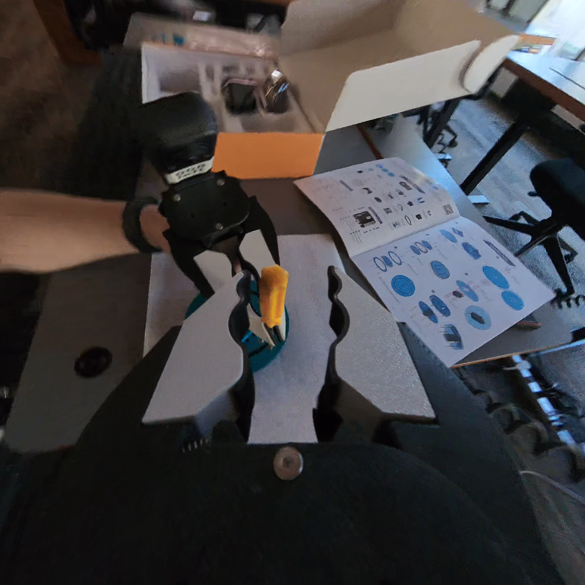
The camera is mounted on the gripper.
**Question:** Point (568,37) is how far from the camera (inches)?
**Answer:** 95.4 inches

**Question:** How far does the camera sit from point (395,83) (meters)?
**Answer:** 0.397 meters

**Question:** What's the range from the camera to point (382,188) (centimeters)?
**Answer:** 48.9 centimeters

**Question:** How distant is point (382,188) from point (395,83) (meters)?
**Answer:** 0.160 meters

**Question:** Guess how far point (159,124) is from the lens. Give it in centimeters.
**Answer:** 13.0 centimeters

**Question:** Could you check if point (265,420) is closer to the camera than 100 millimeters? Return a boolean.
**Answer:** False

